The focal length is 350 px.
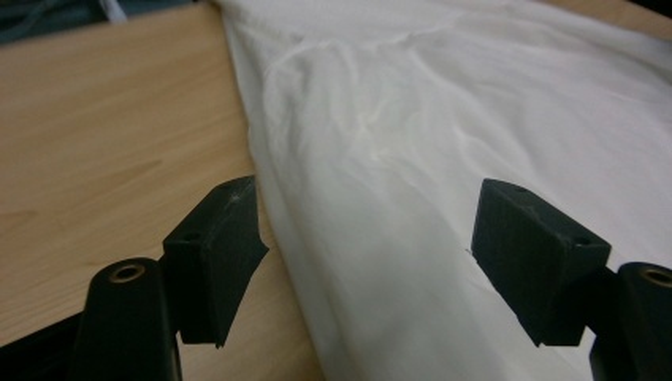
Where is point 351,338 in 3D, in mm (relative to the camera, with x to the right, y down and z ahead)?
(7, 71, 164)

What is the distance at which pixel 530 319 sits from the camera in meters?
0.078

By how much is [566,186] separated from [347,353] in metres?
0.173

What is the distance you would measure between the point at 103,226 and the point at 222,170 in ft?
0.238

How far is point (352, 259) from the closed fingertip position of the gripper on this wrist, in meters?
0.081

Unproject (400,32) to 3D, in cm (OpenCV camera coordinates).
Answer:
(6.3, -15.6, 33.8)

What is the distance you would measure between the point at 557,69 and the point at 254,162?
0.930 feet

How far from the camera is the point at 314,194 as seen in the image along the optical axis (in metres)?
0.214

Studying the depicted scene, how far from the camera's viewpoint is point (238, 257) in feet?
0.279

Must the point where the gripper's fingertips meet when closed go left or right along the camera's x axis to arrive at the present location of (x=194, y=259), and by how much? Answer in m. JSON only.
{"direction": "left", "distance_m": 0.038}

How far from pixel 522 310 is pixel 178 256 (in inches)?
3.07

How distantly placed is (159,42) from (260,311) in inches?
10.80

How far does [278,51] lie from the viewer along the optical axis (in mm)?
304

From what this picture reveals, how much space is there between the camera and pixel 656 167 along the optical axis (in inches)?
9.22

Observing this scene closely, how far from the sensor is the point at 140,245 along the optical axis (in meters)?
0.186

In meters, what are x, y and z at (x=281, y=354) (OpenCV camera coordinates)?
(-0.025, 0.075, 0.157)

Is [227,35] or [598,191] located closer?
[598,191]

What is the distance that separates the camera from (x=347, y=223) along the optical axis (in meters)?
0.202

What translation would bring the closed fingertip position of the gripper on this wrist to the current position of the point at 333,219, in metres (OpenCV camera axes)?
(-0.011, 0.010, 0.090)

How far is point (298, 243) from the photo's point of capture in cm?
19.3

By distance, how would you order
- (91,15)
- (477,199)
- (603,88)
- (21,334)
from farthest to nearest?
(91,15) → (603,88) → (477,199) → (21,334)

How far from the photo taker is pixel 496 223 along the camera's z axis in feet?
0.302

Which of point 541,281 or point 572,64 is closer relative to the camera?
point 541,281

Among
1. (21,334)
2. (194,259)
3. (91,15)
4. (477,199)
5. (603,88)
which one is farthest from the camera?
(91,15)

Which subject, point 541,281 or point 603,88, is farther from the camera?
point 603,88

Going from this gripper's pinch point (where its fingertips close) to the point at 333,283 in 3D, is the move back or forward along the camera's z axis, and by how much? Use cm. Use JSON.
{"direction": "forward", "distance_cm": 6.7}

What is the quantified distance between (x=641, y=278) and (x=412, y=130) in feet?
0.637
